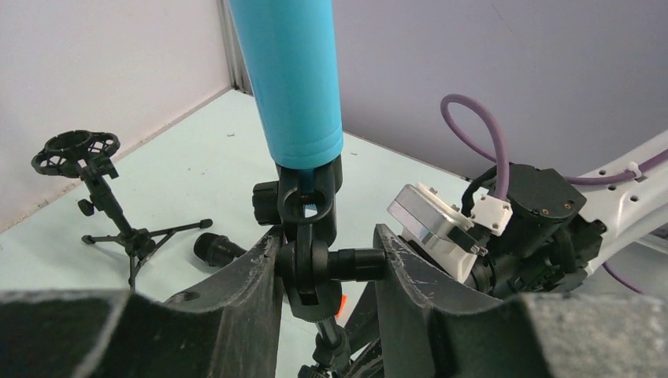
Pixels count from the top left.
1. The surface at x=565, y=101 — depth? Roughly is fine.
Its depth is about 578 mm.
2. Is the surface at x=301, y=204 further back in the scene than the surface at x=35, y=164?
no
3. Please verify whether the lens is less than 800 mm from the surface at x=346, y=303.
yes
4. How far back from the lens is the surface at x=608, y=90? Roughly is fine.
It's 537 mm away.
5. Taking 50 mm as the threshold, is the surface at x=283, y=283 beyond it from the camera?
yes
6. Need depth of the surface at x=245, y=320 from the camera. Roughly is fine.
Depth: 71 mm.
